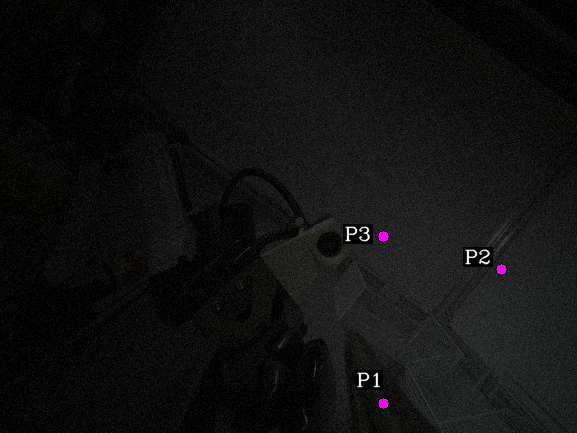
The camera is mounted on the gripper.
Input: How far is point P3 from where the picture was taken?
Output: about 68.9 centimeters
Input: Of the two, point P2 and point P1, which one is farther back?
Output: point P2
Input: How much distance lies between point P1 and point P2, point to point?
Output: about 78.3 centimeters
